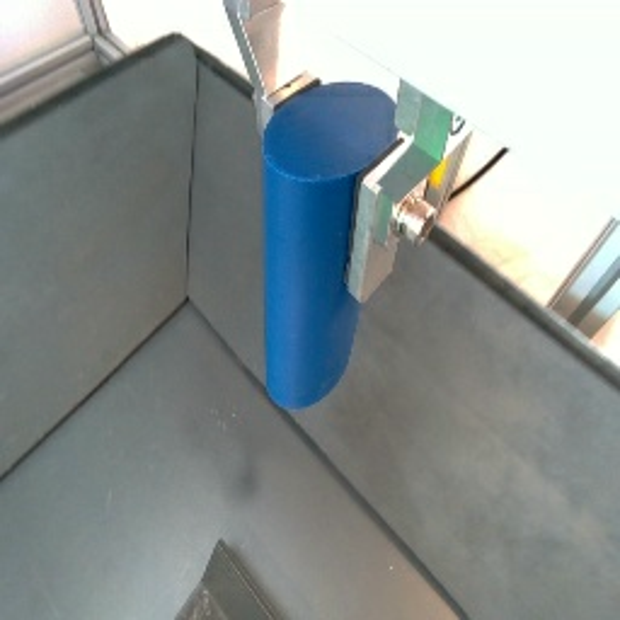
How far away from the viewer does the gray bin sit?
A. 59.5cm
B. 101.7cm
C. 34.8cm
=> C
